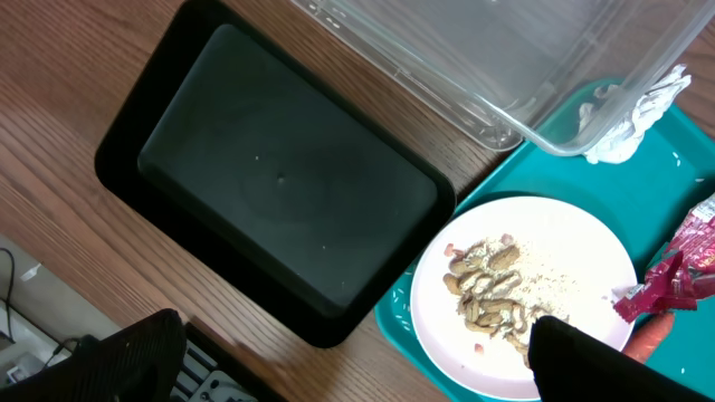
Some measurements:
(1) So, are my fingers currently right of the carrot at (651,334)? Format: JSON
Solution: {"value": false}
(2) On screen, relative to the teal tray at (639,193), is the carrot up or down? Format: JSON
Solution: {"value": "down"}
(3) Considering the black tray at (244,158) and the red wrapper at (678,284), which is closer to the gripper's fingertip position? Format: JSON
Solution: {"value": "black tray"}
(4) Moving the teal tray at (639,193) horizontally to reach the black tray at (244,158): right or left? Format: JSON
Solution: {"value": "left"}
